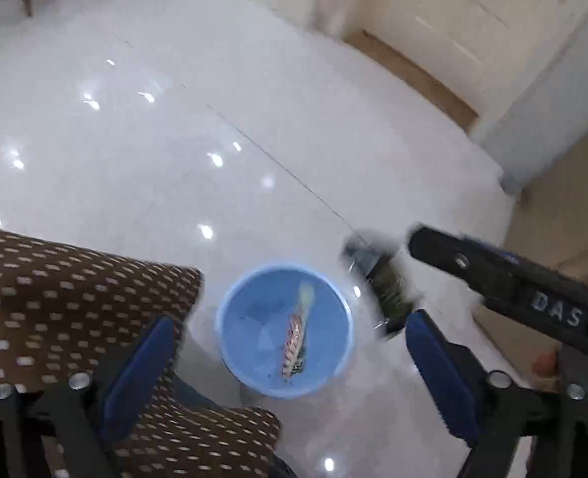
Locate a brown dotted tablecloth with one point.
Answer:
[9, 297]

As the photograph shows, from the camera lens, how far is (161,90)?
1.040 m

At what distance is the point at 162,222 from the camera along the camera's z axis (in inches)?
33.22

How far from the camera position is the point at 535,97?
0.832 meters

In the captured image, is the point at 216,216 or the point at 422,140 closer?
the point at 216,216

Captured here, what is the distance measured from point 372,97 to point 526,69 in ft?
2.248

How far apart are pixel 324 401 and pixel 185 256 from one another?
1.780 ft

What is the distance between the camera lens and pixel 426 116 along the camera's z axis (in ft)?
4.018

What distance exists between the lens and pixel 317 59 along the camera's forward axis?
1.252 meters

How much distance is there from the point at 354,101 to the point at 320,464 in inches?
50.31

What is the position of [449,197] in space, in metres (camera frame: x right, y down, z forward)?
(0.589, -0.154, 1.063)

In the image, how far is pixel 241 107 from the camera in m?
1.056

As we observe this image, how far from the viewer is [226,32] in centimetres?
125.0

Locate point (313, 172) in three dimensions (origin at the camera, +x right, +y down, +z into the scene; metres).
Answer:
(0.062, -0.216, 0.992)

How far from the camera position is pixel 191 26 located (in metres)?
1.243

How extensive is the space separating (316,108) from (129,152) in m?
0.704

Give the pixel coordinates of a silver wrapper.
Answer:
[296, 338]

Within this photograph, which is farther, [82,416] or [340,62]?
[340,62]

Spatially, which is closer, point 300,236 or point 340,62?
point 300,236
